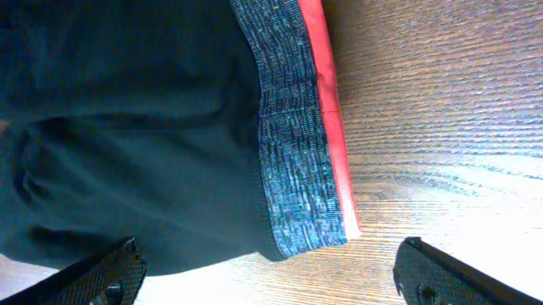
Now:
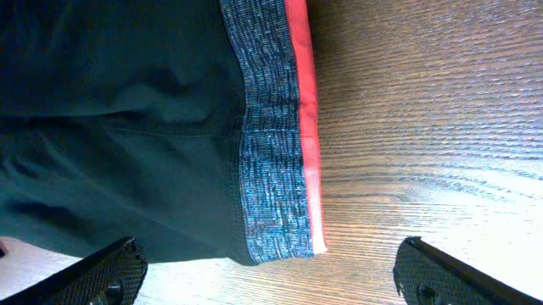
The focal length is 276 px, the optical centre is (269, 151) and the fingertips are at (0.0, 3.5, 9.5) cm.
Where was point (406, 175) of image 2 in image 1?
[383, 173]
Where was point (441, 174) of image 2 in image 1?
[416, 171]
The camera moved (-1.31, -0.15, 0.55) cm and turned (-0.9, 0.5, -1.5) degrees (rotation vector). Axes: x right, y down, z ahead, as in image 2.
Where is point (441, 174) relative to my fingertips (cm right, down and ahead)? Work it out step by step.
Same point in image 1: (416, 171)
Lens distortion: small
Corrected for the turn = (416, 171) rotated by (0.9, -0.5, 1.5) degrees = (412, 170)
Parallax in x = 412 - 441 = -29 px
Pixels from centre = 412 - 269 = 143 px
Depth = (focal length * move right - pixels from centre * move ahead) / parallax = (276 * (-1.31) - 143 * 0.55) / (-29) = (-361.56 - 78.65) / (-29) = -440.21 / (-29) = 15.2 cm
Right of the camera = (x - centre x) * depth / focal length = (441 - 269) * 15.2 / 276 = 9.5 cm
Down from the camera = (y - centre y) * depth / focal length = (174 - 151) * 15.2 / 276 = 1.3 cm
From the fingertips = (right, down, depth) - fingertips = (9.5, 1.3, 15.2) - (0.0, 3.5, 9.5) = (9.5, -2.2, 5.7) cm
If I closed now, would that point be between the fingertips? no
